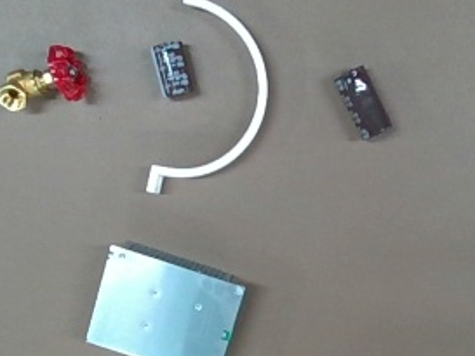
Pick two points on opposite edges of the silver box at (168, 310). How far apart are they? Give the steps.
Actual span ≈ 12.9 cm
Edges: (100, 289), (231, 331)
Apparent span = sqrt((231 - 100)^2 + (331 - 289)^2) = 138 px
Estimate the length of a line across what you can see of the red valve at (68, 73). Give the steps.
Actual span ≈ 4.9 cm
Edges: (57, 46), (79, 98)
Apparent span = sqrt((79 - 57)^2 + (98 - 46)^2) = 56 px
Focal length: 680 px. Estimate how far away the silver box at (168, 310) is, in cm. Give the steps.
Depth = focal length * actual span / apparent span = 680 * 12.9 / 138 = 63.6 cm
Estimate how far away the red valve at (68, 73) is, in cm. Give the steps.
Depth = focal length * actual span / apparent span = 680 * 4.9 / 56 = 59.5 cm
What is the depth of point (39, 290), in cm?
67.1
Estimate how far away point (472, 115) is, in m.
0.619
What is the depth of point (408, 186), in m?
0.633
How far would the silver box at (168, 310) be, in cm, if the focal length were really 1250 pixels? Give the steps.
Depth = focal length * actual span / apparent span = 1250 * 12.9 / 138 = 116.8 cm
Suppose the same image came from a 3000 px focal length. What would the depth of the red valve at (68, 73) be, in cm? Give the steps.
Depth = focal length * actual span / apparent span = 3000 * 4.9 / 56 = 262.5 cm
